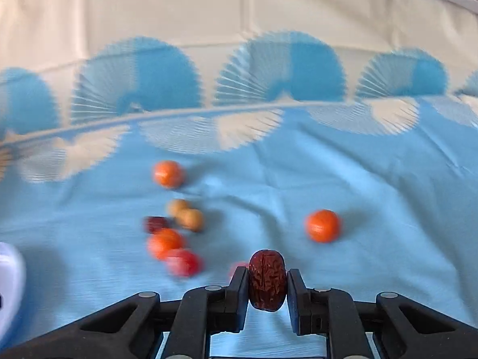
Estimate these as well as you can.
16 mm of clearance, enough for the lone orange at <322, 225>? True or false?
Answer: false
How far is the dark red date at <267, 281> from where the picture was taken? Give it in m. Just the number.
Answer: 0.126
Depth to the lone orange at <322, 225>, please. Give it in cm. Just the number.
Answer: 31.8
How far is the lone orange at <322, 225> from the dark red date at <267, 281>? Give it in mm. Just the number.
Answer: 201
